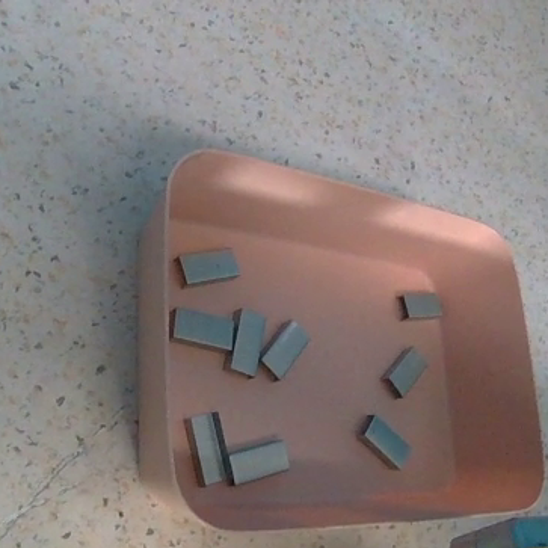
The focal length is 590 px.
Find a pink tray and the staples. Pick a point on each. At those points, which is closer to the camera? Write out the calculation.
Pink tray: at (154, 302), depth ~ 19.9 cm
Staples: at (248, 343), depth ~ 24.0 cm
Compare the depths: 19.9 < 24.0
Answer: pink tray
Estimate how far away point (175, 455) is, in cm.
22.0
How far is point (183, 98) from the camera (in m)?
0.259
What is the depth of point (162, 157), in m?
0.247
